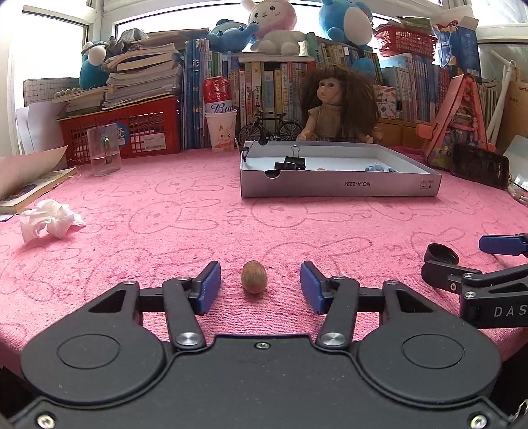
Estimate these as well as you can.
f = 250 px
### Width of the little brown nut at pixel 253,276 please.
1.7cm

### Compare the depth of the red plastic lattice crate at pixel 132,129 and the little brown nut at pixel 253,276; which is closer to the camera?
The little brown nut

